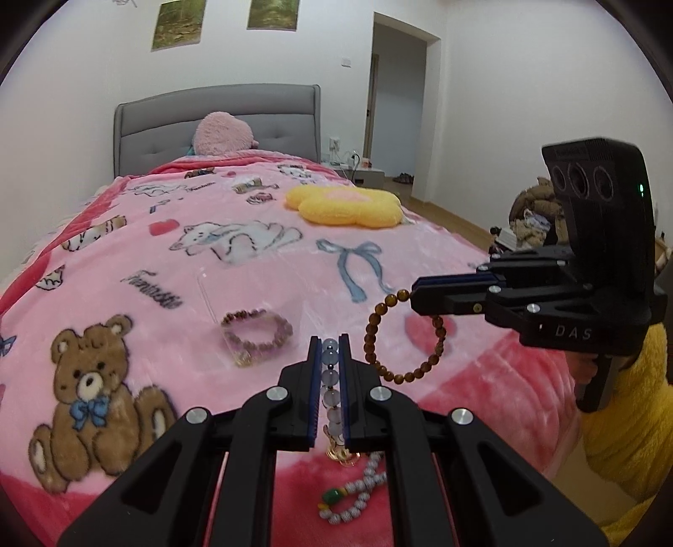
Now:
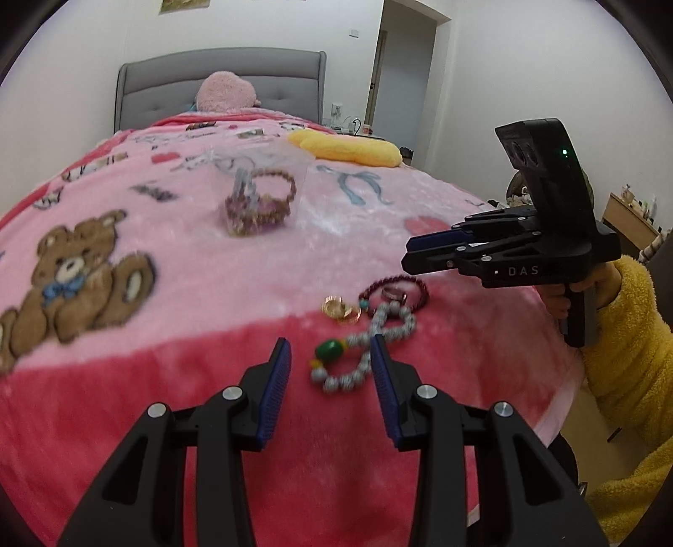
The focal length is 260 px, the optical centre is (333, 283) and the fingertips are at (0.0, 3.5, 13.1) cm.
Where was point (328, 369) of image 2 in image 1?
[332, 510]
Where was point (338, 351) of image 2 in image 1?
[339, 497]
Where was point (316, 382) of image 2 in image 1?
[323, 518]
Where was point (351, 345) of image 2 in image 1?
[349, 492]
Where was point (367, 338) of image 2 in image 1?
[362, 485]
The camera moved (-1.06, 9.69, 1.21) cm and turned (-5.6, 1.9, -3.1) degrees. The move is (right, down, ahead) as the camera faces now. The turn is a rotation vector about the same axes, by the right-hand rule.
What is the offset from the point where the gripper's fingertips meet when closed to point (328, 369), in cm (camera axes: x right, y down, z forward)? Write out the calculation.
Same point in image 1: (332, 510)
Lens distortion: too large to triangulate
Depth ≈ 13.2 cm
Right of the camera ≈ -0.3 cm
Down from the camera ≈ 4.6 cm
From the fingertips = (right, down, depth) − fingertips = (-0.3, 4.6, 13.2) − (0.0, 3.5, 13.1) = (-0.3, 1.1, 0.1) cm
Is that point where the fingertips would close? maybe
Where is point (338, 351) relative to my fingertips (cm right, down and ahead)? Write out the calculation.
Same point in image 1: (339, 497)
Lens distortion: too large to triangulate
Depth ≈ 13.4 cm
Right of the camera = (x − centre x) × depth ÷ focal length = (338 − 333) × 13.4 ÷ 260 = 0.3 cm
Down from the camera = (y − centre y) × depth ÷ focal length = (351 − 283) × 13.4 ÷ 260 = 3.5 cm
From the fingertips = (right, down, depth) − fingertips = (0.3, 3.5, 13.4) − (0.0, 3.5, 13.1) = (0.3, 0.0, 0.3) cm
Is that point where the fingertips would close? yes
